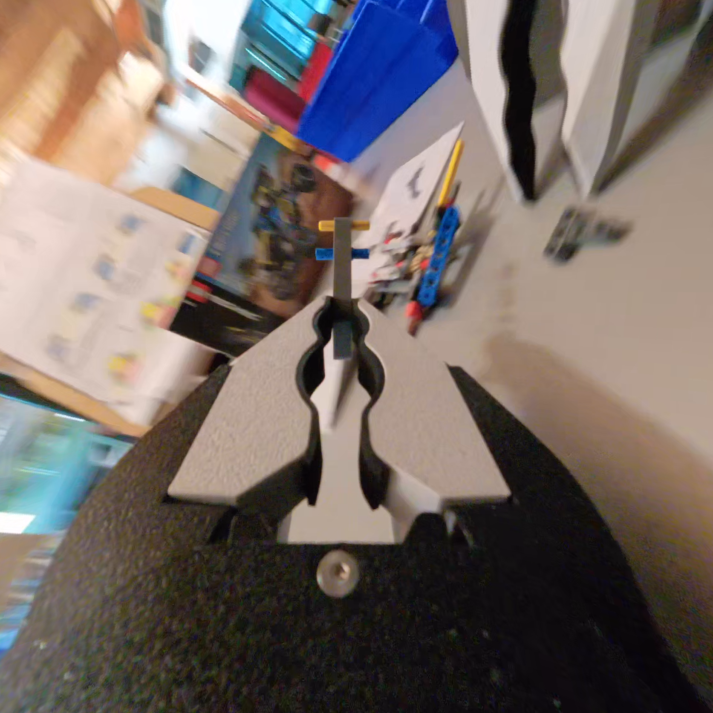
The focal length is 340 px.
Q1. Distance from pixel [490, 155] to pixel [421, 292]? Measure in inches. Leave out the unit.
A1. 4.3

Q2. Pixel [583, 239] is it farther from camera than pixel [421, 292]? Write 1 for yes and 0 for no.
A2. 0

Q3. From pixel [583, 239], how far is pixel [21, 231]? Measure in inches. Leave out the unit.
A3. 28.1

